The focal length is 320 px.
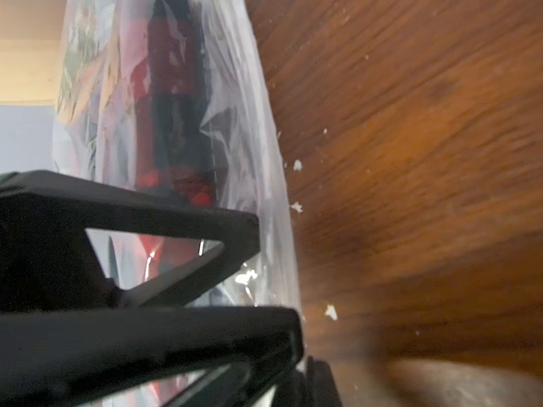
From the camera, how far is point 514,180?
77 mm

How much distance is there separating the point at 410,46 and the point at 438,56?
0.033 feet

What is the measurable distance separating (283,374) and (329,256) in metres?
0.045

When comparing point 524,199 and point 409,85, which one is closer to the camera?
point 524,199

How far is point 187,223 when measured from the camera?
123 mm

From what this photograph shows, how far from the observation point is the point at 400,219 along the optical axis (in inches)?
3.97

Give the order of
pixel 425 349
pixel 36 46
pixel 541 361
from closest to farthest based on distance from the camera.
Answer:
pixel 541 361 → pixel 425 349 → pixel 36 46

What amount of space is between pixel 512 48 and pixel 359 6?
5.3 cm

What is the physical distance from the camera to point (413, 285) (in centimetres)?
9.7

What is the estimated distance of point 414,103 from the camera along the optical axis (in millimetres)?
97

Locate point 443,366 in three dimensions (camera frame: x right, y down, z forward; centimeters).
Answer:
(4.8, 4.2, 8.9)

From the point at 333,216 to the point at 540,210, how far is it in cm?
6.2

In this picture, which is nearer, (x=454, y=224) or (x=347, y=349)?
(x=454, y=224)

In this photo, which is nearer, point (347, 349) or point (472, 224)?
point (472, 224)

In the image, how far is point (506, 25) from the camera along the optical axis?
0.078 meters

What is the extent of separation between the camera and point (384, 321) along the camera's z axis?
0.105 meters

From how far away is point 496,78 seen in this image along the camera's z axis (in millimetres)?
80

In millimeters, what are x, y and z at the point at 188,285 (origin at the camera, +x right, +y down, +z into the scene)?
(-34, 31, 133)

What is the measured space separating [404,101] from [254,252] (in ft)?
0.255

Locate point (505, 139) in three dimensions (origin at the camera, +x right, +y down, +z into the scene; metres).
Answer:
(0.058, -0.015, 0.078)

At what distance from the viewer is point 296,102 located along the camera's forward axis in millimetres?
135

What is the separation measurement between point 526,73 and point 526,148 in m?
0.017

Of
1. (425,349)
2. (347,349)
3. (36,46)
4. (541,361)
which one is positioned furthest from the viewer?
(36,46)
